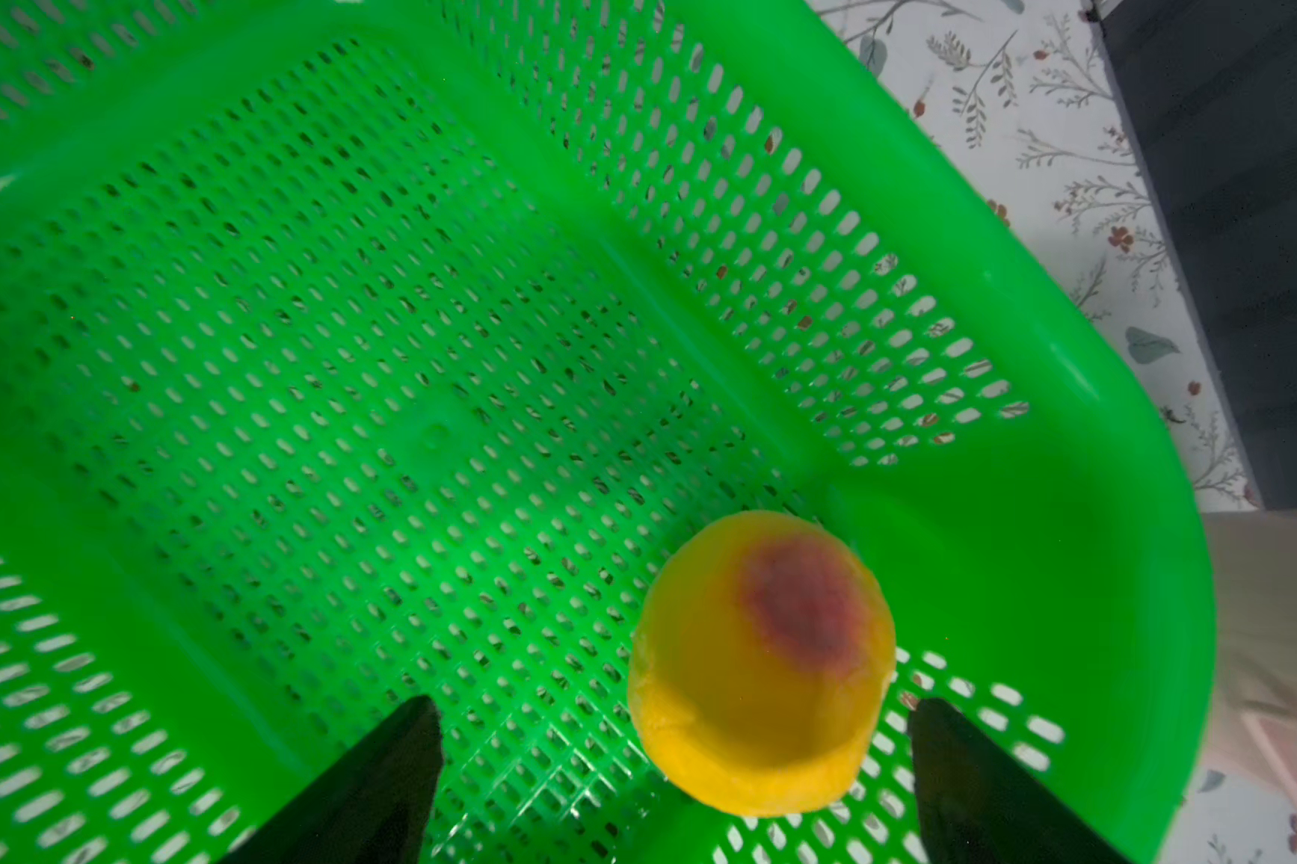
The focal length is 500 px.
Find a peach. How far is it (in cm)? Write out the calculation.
Pixel: (764, 667)
Edges: (638, 624), (882, 705)
Span in the image = sqrt((882 - 638)**2 + (705 - 624)**2) = 257 px
Physical span ~ 6.2 cm
Distance = focal length * physical span / span in the image = 500 * 6.2 / 257 = 12.1 cm
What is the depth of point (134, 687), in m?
0.140
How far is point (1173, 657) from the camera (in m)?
0.116
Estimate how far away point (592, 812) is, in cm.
16.8
